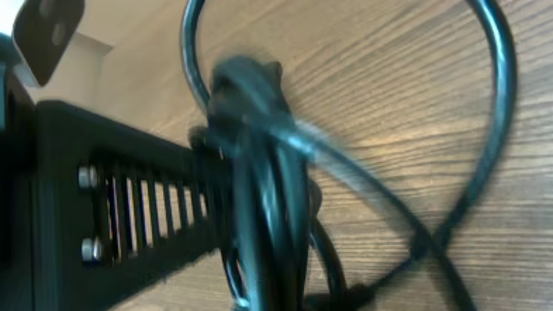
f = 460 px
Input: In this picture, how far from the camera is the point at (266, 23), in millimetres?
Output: 589 mm.
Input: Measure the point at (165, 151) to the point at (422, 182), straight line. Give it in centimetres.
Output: 25.6 cm.
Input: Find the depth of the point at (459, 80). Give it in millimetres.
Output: 354 mm.
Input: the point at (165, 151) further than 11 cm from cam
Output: Yes.
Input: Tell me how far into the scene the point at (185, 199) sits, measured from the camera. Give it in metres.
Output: 0.153 m.
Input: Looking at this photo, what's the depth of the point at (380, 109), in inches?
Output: 16.0 in.
